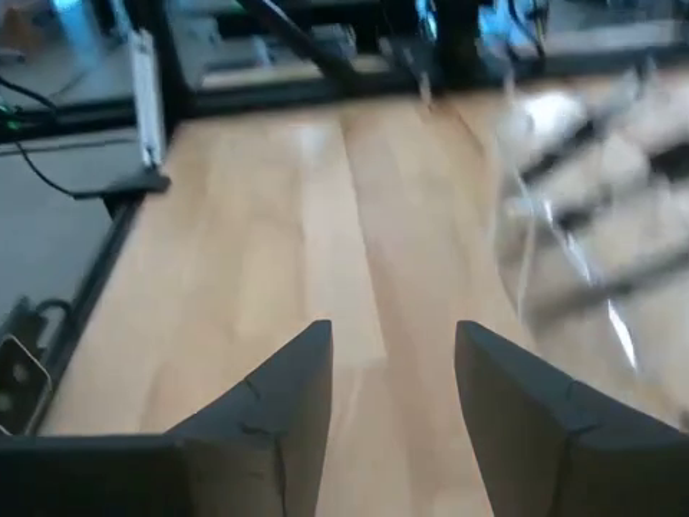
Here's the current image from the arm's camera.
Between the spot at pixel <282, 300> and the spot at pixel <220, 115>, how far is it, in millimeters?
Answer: 356 millimeters
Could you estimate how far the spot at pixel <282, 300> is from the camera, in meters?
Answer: Close to 0.320 meters.
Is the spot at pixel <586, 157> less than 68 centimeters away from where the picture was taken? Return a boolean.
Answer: true
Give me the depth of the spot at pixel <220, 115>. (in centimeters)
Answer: 58.6 centimeters or so.
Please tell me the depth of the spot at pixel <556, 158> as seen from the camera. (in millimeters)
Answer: The spot at pixel <556, 158> sits about 319 millimeters away.
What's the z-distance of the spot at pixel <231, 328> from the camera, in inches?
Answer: Roughly 11.9 inches.
